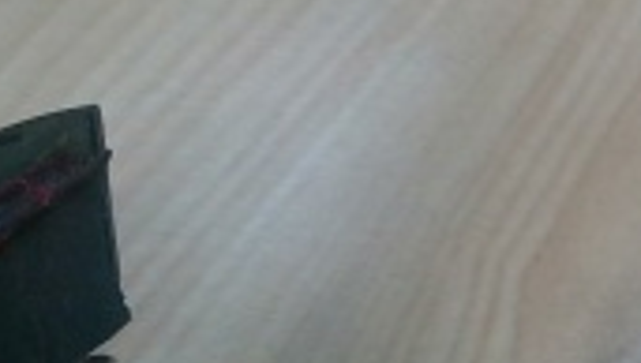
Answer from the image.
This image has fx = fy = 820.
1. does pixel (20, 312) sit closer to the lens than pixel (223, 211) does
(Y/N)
Y
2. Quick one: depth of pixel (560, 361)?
around 12.5 centimeters
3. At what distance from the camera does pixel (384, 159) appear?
around 14.7 centimeters
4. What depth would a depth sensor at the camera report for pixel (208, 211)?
around 14.2 centimeters
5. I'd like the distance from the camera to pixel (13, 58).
around 16.2 centimeters
